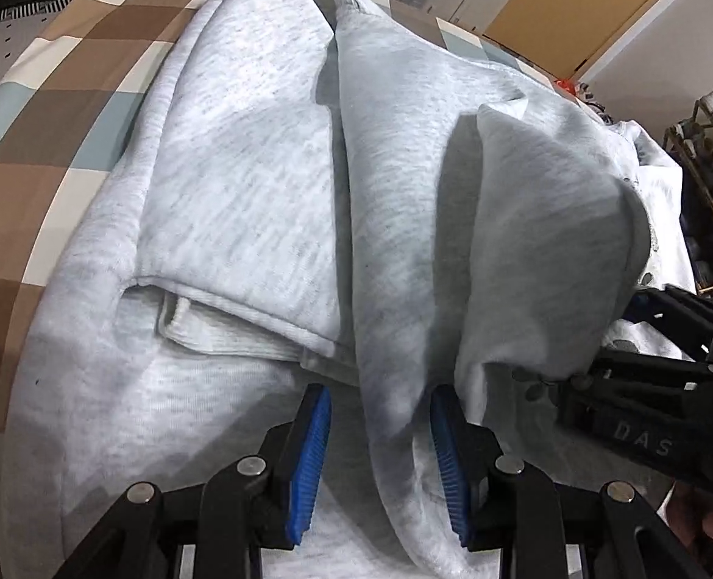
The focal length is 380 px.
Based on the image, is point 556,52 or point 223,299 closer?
point 223,299

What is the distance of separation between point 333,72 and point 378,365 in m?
0.147

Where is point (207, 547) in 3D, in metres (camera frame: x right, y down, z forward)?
(-0.027, 0.045, 0.051)

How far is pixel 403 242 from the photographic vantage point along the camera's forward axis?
0.395 ft

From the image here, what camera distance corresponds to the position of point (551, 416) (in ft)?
0.396

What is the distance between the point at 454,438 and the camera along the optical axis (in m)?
0.085

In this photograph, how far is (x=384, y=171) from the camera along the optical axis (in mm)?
128

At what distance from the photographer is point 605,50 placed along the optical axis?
1345mm

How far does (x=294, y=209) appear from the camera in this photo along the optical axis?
0.411ft

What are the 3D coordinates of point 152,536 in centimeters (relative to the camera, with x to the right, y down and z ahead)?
(-4.1, 4.7, 5.2)

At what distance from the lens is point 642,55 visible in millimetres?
1186

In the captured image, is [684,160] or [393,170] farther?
[684,160]

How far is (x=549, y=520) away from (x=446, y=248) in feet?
0.301

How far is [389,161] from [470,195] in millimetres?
34

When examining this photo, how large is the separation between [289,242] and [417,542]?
0.345 feet

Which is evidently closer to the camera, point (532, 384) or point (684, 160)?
point (532, 384)

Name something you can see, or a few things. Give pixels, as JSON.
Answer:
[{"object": "large pale grey sweatshirt", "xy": [258, 179]}]

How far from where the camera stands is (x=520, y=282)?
0.363ft
